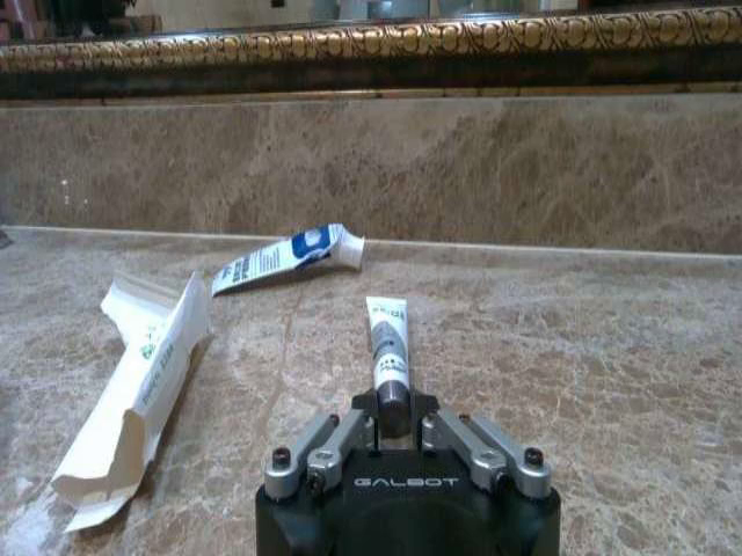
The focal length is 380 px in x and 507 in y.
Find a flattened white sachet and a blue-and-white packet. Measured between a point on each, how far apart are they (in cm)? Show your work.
Flattened white sachet: pixel (138, 393), depth ≈ 18.4 cm
Blue-and-white packet: pixel (288, 255), depth ≈ 37.4 cm
Offset across the image ≈ 6.9 cm
Depth offset = 37.4 − 18.4 = 19.0 cm
Straight-line distance = √(offset across the image² + depth offset²) = √(6.9² + 19.0²) = 20.2 cm
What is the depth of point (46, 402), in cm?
24.9
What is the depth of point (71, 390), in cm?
25.7
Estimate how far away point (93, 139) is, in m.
0.48
